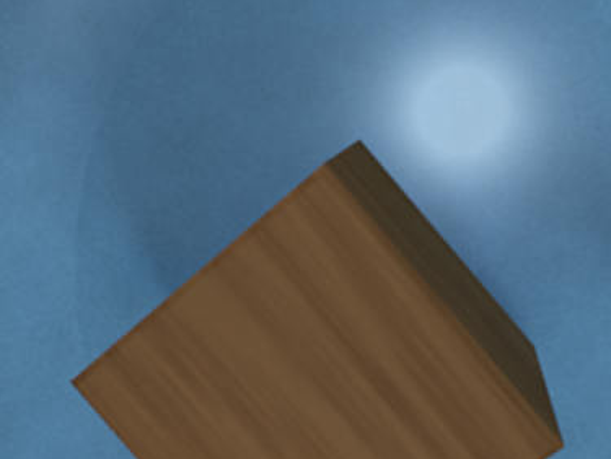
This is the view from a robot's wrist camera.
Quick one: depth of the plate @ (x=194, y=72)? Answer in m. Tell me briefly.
From the viewpoint of this photo, the plate @ (x=194, y=72) is 0.15 m away.
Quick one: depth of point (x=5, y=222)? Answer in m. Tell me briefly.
From the viewpoint of this photo, point (x=5, y=222) is 0.16 m away.
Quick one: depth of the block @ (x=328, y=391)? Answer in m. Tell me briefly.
From the viewpoint of this photo, the block @ (x=328, y=391) is 0.11 m away.
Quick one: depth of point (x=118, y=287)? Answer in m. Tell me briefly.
From the viewpoint of this photo, point (x=118, y=287) is 0.16 m away.
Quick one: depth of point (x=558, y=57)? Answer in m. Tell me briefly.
From the viewpoint of this photo, point (x=558, y=57) is 0.15 m away.
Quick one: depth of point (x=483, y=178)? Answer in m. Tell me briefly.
From the viewpoint of this photo, point (x=483, y=178) is 0.15 m away.
